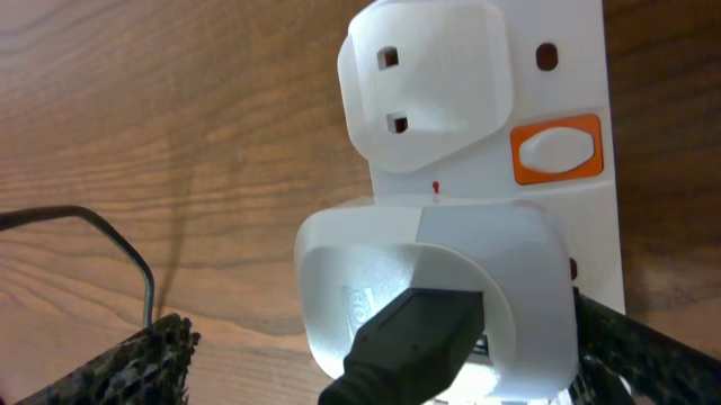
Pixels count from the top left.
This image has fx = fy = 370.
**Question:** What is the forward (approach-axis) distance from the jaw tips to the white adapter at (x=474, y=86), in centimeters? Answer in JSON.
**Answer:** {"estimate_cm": 2.5}

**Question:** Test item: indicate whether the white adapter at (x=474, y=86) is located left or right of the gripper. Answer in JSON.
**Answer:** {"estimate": "right"}

